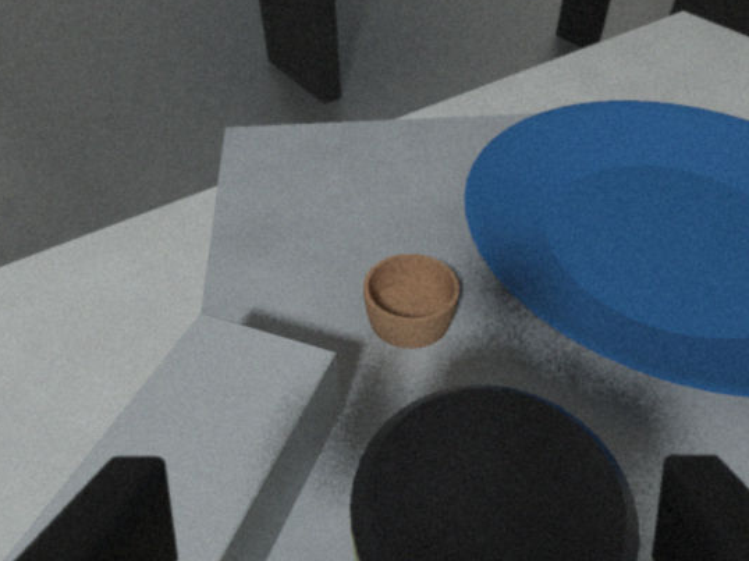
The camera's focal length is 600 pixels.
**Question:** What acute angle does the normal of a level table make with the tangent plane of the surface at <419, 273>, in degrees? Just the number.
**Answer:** 6

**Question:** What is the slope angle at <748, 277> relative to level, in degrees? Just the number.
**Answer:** 0

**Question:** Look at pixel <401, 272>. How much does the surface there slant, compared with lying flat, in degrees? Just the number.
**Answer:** 85

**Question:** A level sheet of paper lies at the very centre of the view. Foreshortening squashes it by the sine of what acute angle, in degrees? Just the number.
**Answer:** 44

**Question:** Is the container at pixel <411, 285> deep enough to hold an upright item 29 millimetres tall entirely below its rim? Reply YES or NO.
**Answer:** NO

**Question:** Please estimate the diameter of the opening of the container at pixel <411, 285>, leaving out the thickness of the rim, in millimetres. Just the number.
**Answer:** 45

